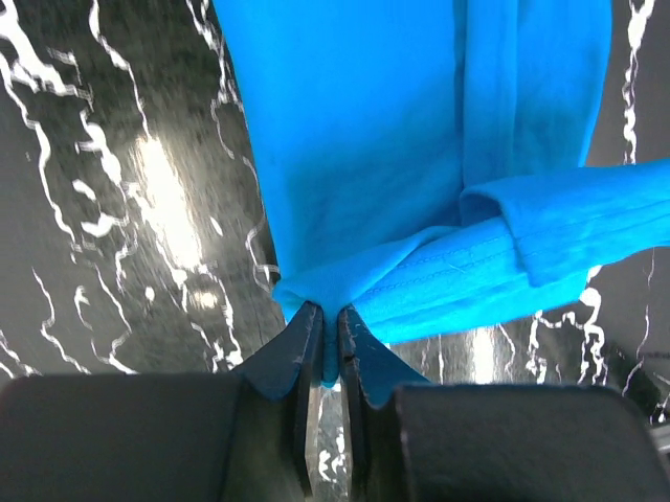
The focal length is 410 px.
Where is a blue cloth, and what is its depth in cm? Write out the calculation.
Pixel: (422, 130)
Edges: (261, 193), (594, 125)
Size in pixels = sqrt((594 - 261)^2 + (193 - 125)^2) = 340 px
True size: about 19.4 cm
Depth = focal length * true size / size in pixels = 410 * 19.4 / 340 = 23.4 cm
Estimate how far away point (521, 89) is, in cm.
21.9
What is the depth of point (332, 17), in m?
0.191
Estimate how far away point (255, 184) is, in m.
0.227
